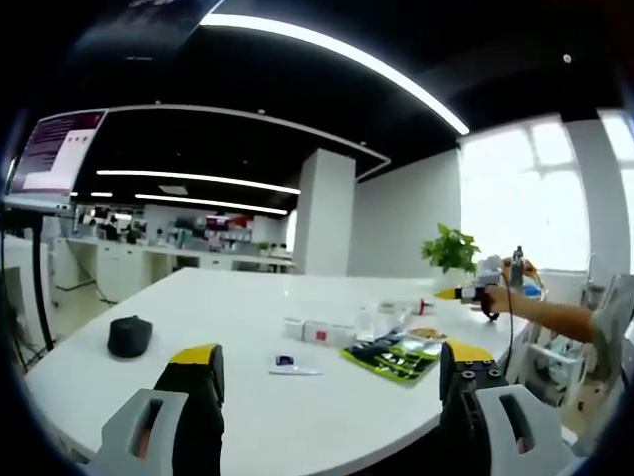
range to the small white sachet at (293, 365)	0.7 ft.
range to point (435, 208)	8.7 ft.
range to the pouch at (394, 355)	0.8 ft.
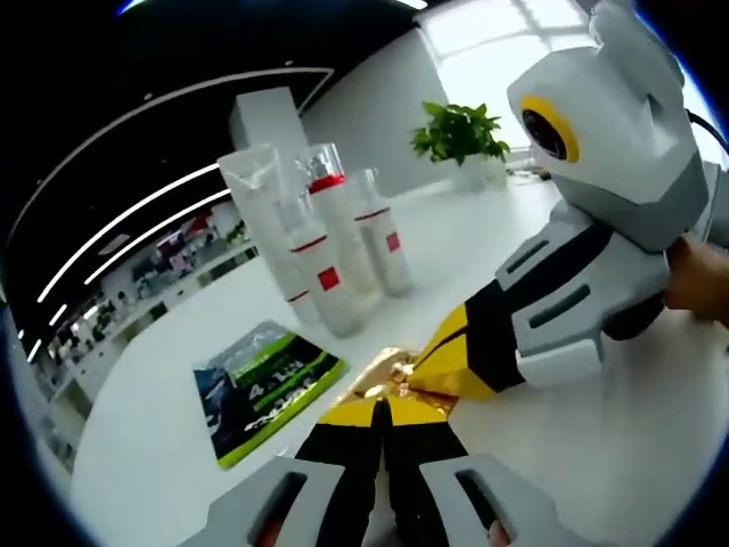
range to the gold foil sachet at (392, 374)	0.5 ft.
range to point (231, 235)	13.3 ft.
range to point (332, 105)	8.7 ft.
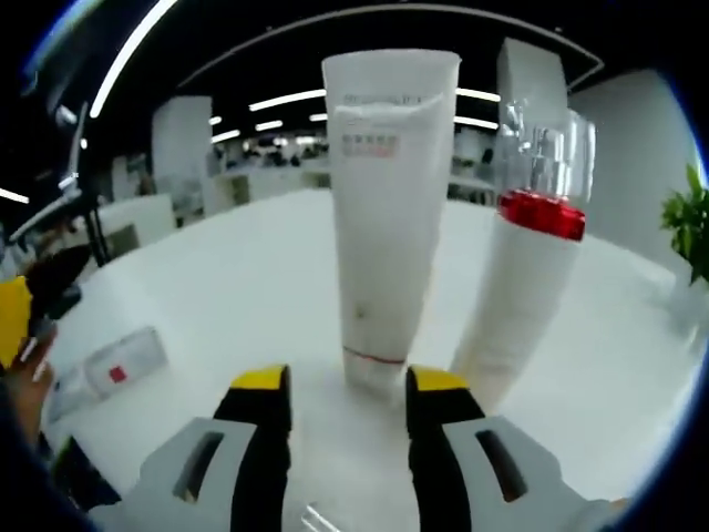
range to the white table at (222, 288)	0.8 ft.
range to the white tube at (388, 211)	0.3 ft.
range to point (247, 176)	8.9 ft.
